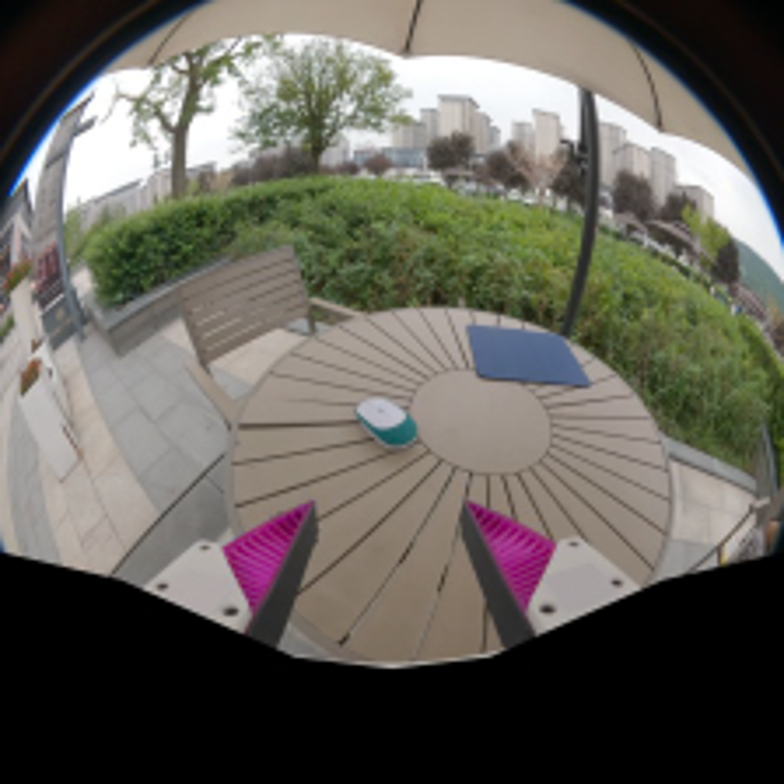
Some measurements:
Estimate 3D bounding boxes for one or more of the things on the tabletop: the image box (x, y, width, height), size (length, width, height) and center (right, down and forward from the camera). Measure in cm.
1. white and teal mouse: [357, 399, 59, 49], [9.6, 5.3, 3.1], [-1.0, 4.4, 43.0] cm

